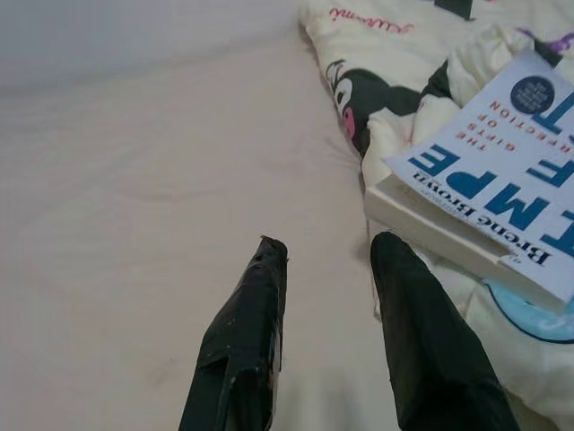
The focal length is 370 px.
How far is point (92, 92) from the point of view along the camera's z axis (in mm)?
789

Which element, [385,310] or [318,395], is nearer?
[385,310]

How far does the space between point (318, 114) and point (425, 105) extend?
21.0 cm

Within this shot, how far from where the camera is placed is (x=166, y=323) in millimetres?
344

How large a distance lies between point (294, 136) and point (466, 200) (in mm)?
314

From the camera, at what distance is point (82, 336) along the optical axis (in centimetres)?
34.8

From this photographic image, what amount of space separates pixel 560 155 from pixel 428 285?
0.931 feet

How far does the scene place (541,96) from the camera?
1.031ft

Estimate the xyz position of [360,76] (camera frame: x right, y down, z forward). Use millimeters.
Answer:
(94, -190, 502)

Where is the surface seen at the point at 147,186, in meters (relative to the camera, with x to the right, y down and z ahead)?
(-0.198, -0.040, 0.504)

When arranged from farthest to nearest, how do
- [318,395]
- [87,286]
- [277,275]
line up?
[87,286]
[318,395]
[277,275]

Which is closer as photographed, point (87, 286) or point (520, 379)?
point (520, 379)

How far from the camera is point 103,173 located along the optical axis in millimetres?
545

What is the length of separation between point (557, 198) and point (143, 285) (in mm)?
373

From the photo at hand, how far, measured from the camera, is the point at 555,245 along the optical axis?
8.92 inches

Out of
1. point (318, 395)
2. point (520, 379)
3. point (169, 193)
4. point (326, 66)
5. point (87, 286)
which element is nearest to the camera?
point (520, 379)

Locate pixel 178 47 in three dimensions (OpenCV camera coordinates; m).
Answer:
(-0.260, -0.386, 0.837)

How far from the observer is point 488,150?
0.295 metres

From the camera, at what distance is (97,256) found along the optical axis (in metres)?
0.421

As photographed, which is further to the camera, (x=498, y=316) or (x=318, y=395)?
(x=318, y=395)

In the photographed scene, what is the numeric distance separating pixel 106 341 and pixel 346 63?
0.473m

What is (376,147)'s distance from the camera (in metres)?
0.402

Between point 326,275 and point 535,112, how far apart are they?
0.232m
